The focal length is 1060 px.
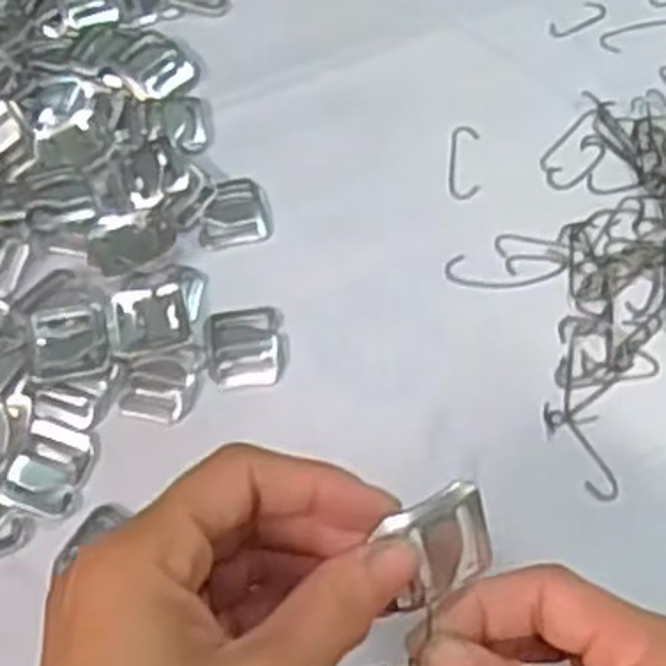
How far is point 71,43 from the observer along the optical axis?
0.51m

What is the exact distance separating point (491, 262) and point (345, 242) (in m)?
0.06

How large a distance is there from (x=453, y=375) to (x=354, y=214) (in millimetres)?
89

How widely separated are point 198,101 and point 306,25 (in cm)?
7.3

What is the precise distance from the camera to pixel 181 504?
249 millimetres

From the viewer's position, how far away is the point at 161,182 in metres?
0.47

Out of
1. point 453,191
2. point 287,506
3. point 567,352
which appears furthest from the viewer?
point 453,191

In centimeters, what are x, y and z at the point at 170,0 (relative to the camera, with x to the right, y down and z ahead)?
(-8.3, -17.0, 53.2)

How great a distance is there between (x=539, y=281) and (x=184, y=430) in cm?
15.8

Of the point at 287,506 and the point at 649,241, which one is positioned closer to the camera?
the point at 287,506

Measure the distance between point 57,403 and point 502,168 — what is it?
0.712ft

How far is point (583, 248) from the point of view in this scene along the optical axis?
0.45 m

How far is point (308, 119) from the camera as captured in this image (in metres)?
0.49

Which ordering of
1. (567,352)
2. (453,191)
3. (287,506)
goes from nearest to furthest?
1. (287,506)
2. (567,352)
3. (453,191)

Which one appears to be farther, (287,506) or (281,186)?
(281,186)

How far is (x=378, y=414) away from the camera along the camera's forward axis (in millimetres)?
416

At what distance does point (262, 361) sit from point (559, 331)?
121 mm

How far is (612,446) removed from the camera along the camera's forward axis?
0.40m

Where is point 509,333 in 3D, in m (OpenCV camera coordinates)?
(0.072, 0.000, 0.430)

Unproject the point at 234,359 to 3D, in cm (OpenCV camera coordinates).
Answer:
(-4.0, 1.1, 42.9)

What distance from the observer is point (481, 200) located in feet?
1.52

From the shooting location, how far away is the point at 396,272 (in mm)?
448

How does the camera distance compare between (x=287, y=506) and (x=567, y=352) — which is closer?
(x=287, y=506)
